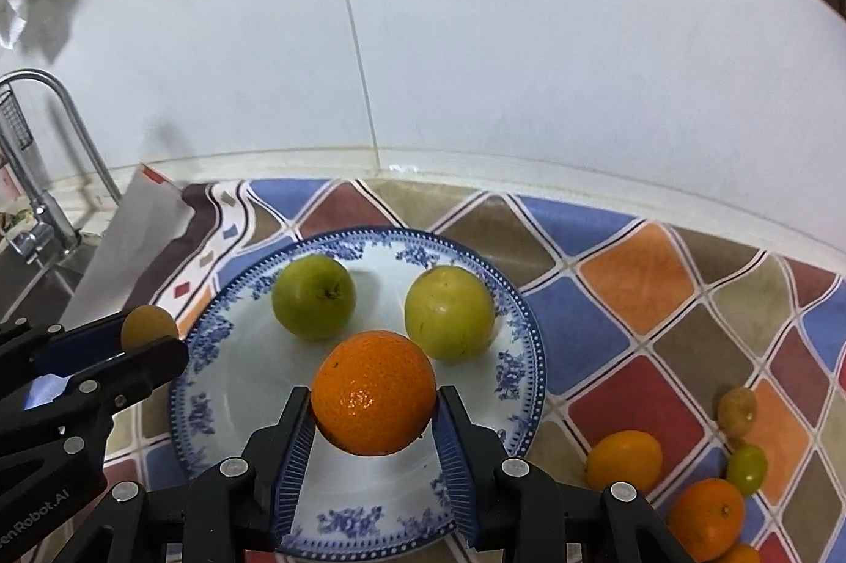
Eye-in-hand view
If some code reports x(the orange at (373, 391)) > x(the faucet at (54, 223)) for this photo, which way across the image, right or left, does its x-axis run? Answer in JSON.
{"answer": "right"}

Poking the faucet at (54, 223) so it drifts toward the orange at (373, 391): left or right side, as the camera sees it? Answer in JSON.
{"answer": "left"}

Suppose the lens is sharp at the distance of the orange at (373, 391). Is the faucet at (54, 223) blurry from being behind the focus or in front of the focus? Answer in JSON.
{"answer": "behind the focus"}

